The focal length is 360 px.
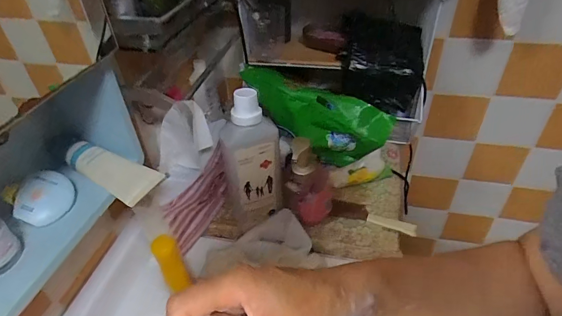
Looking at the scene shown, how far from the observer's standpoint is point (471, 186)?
121.6cm

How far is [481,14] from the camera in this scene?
98.7 cm

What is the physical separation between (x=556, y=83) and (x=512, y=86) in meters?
0.154

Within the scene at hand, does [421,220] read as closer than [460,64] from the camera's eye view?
No

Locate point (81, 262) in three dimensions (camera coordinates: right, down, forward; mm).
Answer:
(-319, 166, 575)

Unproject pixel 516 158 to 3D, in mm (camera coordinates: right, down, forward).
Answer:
(730, 2, 1116)

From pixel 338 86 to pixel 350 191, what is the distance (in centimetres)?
27.0

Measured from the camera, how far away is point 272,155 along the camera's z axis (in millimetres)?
604

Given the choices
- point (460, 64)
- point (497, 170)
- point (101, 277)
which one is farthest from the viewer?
point (497, 170)

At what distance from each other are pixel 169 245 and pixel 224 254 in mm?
130

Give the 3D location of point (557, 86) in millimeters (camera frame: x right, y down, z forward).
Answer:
(798, -207, 1041)

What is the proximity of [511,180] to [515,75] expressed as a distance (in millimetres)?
381

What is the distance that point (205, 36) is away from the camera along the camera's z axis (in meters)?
0.784

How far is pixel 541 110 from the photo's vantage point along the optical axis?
1009 millimetres

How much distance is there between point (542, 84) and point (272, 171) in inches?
34.87

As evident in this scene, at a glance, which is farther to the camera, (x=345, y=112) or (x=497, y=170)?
(x=497, y=170)

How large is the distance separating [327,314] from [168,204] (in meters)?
0.401

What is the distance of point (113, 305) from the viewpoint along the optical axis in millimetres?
592

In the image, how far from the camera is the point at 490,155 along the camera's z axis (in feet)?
3.675

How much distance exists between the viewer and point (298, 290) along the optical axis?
0.800ft

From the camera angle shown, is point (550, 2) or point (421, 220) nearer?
point (550, 2)

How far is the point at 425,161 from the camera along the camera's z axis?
120.7cm

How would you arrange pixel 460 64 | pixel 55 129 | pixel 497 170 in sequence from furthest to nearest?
pixel 497 170
pixel 460 64
pixel 55 129
